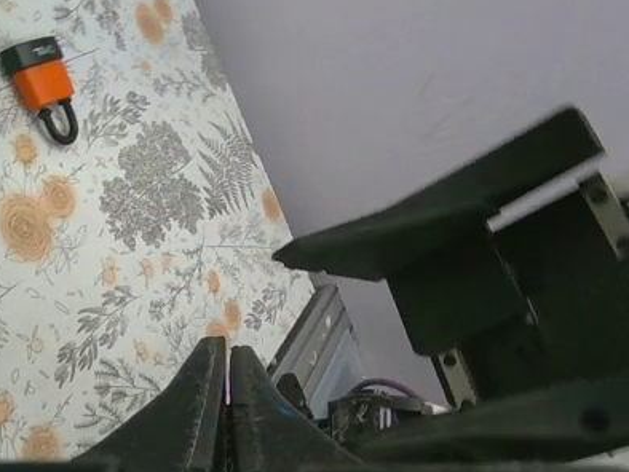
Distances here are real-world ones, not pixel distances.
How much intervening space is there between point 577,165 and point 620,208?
0.95 inches

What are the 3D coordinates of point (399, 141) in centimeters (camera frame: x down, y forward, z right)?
(-10.4, 72.1, 9.2)

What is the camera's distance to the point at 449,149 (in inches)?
28.00

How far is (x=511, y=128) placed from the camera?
2.257 feet

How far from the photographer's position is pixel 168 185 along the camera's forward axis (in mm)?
545

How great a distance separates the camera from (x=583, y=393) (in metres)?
0.208

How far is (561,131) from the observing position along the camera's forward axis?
0.791ft

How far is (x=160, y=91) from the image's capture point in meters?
0.574

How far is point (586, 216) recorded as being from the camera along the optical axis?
24.8 cm

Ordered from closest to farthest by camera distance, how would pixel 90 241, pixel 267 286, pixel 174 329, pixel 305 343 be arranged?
pixel 90 241, pixel 174 329, pixel 267 286, pixel 305 343

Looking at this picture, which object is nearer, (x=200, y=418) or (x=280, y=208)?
(x=200, y=418)

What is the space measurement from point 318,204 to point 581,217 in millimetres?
532

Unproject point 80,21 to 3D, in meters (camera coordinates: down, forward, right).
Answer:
(-0.172, 0.492, -0.187)

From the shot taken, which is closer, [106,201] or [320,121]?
[106,201]

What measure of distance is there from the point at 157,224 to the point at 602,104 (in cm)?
45.0

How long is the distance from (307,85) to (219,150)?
5.53 inches

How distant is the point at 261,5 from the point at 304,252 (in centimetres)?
54.5

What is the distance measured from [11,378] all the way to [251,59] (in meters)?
0.485

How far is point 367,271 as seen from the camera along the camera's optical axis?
0.261 meters

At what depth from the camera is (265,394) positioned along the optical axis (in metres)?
0.105

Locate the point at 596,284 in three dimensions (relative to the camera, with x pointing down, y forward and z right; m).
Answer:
(0.018, 0.240, 0.101)

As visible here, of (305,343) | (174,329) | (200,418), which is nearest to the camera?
(200,418)

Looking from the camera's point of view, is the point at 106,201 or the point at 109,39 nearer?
the point at 106,201
